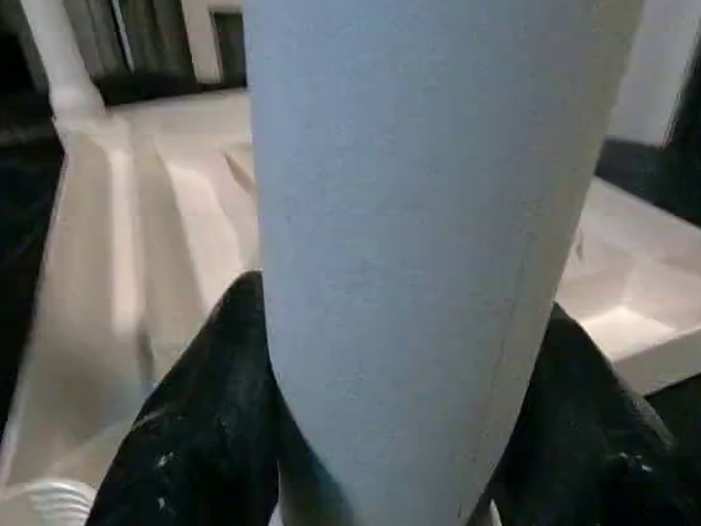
How far away does the spot at pixel <237, 297> sit from the point where this was shot?
=> 8.1 cm
Tell me if the spot at pixel <627, 318> is farther away than the spot at pixel <452, 466>. Yes or no?
=> yes
Estimate how far from the lens the leg near <436, 206> is.
=> 5.1 cm
So how far away from us is the spot at pixel <46, 32> in this picture?
=> 43.9 cm
For this image, determine the depth of the spot at pixel <425, 380>.
=> 6.0 cm
Can you estimate how far the leg near <436, 206> is from the spot at pixel <46, 32>?
=> 51.7 cm
Check whether the distance from the camera to the spot at pixel <384, 521> is below 5 cm. Yes or no?
=> no
